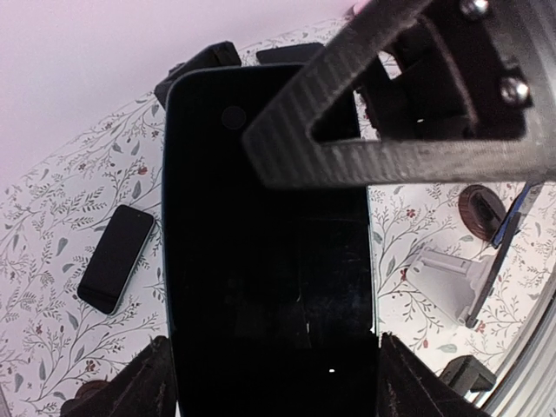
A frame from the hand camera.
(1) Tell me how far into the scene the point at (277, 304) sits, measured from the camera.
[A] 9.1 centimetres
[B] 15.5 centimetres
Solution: A
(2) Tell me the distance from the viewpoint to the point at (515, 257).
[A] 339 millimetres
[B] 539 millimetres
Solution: A
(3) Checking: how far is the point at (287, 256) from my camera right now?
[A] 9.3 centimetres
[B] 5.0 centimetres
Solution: A
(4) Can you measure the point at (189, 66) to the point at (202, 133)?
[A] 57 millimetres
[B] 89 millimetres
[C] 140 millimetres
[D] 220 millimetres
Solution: C
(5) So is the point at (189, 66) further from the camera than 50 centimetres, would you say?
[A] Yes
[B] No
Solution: B
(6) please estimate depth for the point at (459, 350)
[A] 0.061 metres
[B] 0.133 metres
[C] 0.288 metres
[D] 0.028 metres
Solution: C
